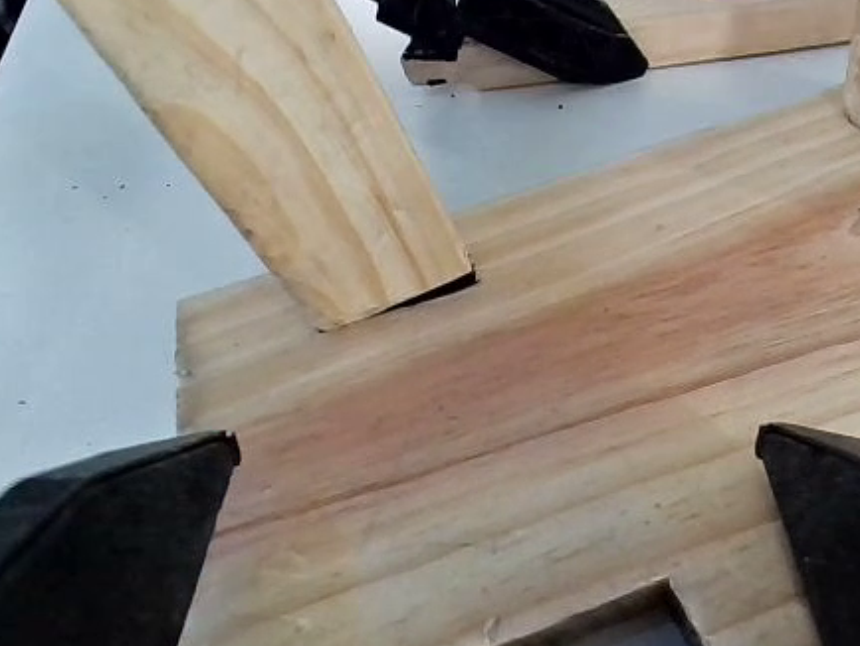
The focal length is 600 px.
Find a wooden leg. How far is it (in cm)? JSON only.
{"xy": [209, 6], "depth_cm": 11.5}
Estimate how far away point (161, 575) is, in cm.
7.8
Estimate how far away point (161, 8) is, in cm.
11.3
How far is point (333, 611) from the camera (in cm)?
10.0
